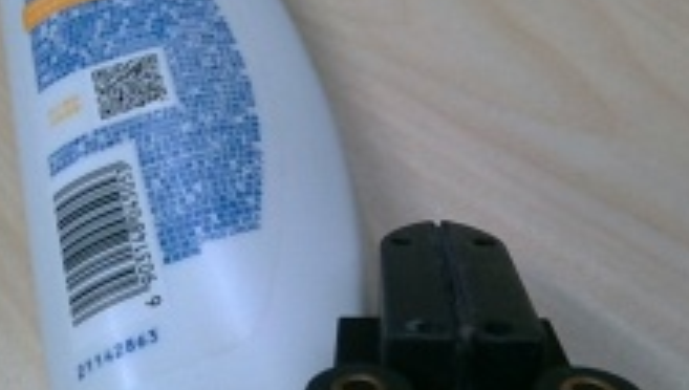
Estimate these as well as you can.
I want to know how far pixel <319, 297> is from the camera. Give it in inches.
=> About 3.6 in.
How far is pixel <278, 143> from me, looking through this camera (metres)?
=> 0.124 m from the camera.
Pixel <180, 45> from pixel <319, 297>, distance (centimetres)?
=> Roughly 6.7 cm in a straight line.
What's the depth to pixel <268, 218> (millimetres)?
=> About 97 mm.
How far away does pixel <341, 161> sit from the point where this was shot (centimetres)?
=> The camera is 12.4 cm from pixel <341, 161>.
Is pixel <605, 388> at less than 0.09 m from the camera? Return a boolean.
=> True
